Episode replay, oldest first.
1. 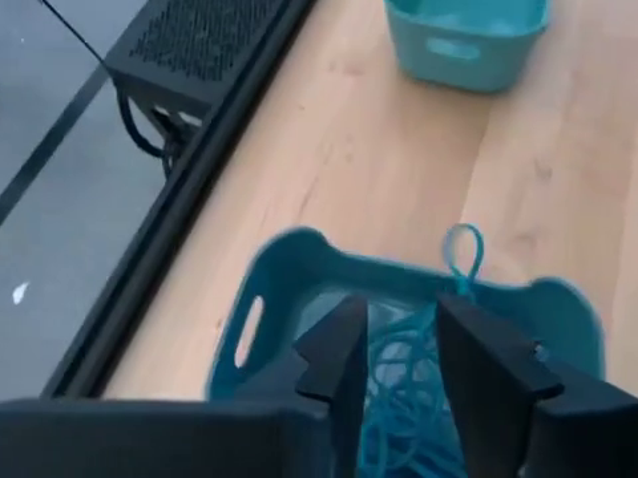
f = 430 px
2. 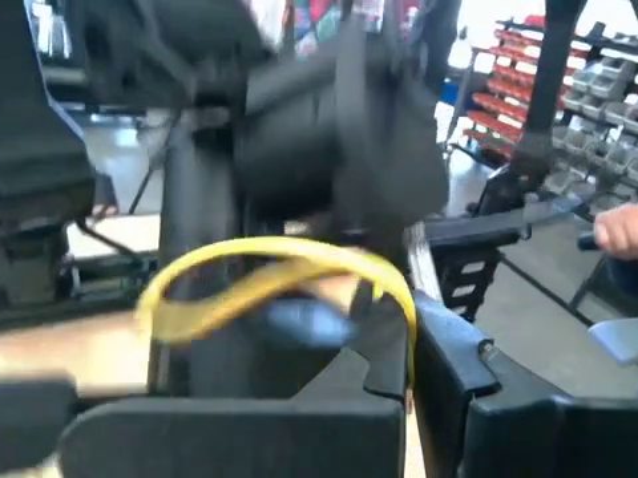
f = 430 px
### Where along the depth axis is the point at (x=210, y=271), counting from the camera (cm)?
16.8 cm

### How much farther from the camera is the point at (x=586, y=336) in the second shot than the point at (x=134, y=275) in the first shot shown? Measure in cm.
162.8 cm

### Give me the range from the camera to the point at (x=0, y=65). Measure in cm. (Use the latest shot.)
29.9 cm

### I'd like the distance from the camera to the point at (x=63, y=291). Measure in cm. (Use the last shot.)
39.1 cm

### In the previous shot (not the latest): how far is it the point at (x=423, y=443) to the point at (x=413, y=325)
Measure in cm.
5.8 cm

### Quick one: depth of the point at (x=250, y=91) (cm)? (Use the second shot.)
17.4 cm

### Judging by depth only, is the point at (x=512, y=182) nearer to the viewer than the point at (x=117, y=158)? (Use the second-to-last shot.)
yes

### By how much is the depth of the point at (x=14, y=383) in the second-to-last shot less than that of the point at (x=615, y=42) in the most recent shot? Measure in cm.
146.4 cm

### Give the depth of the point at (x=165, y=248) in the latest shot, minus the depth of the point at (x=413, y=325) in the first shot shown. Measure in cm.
-4.0 cm

